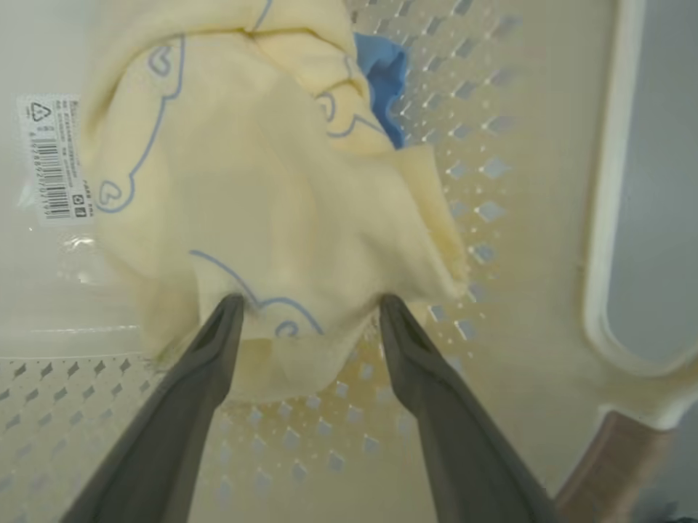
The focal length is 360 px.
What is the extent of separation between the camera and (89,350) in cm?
15.9

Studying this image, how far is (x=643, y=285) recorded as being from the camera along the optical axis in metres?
0.299

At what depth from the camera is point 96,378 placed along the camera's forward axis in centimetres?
15.0

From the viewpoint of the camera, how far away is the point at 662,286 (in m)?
0.308

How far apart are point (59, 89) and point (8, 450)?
0.471 feet

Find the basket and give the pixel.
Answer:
(502, 217)

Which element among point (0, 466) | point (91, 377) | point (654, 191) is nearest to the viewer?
point (0, 466)

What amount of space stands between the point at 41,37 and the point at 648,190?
1.238 ft

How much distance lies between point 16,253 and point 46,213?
0.076 feet

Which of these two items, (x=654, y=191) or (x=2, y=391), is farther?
(x=654, y=191)

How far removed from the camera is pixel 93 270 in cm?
15.3

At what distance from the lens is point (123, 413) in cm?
13.7

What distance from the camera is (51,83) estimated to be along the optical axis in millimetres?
131

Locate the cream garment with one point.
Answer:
[256,182]

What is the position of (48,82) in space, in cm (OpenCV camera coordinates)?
(-12.5, -7.5, 13.1)

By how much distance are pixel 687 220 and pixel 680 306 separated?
7.8cm

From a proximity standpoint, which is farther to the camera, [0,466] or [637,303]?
[637,303]

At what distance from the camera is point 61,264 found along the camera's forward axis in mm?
148

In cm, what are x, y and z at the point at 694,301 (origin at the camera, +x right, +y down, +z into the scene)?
(30.2, 3.5, 33.0)
